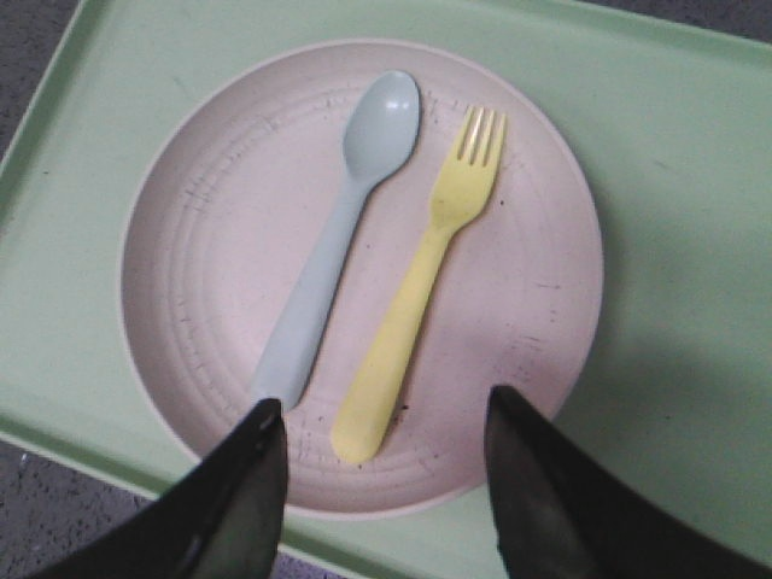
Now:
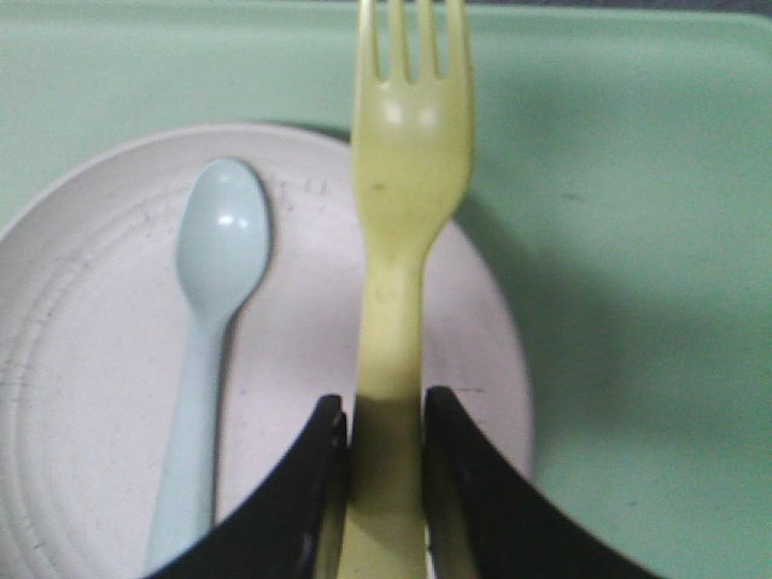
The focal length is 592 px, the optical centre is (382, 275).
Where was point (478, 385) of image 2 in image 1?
[553, 279]
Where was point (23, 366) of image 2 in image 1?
[210, 187]
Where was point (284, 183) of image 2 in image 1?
[436, 101]
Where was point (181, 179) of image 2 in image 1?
[363, 79]
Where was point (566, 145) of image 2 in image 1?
[663, 123]
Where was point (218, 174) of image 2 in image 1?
[393, 80]
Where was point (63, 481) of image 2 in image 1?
[215, 279]
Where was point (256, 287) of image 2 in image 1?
[396, 172]
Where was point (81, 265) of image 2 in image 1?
[271, 127]
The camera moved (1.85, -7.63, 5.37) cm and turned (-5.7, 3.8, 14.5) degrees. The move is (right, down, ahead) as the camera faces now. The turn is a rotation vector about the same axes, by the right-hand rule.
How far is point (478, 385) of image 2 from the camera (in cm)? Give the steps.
In image 1: (553, 279)
Lens distortion: small
With the camera's turn undone = (553, 279) rotated by (5.7, -3.8, -14.5) degrees = (501, 183)
Disparity in y = 183 - 385 = -202 px
Pixels from centre = 183 - 275 = -92 px
Depth = (focal length × move down - pixels from centre × move ahead) / disparity = (592 × (-7.63) - (-92) × 5.37) / (-202) = (-4516.96 - (-494.04)) / (-202) = -4022.92 / (-202) = 19.9 cm
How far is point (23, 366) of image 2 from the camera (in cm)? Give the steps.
In image 1: (210, 187)
Lens distortion: small
With the camera's turn undone = (210, 187) rotated by (5.7, -3.8, -14.5) degrees = (139, 177)
Disparity in y = 177 - 366 = -189 px
Pixels from centre = 177 - 275 = -98 px
Depth = (focal length × move down - pixels from centre × move ahead) / disparity = (592 × (-7.63) - (-98) × 5.37) / (-189) = (-4516.96 - (-526.26)) / (-189) = -3990.7 / (-189) = 21.1 cm
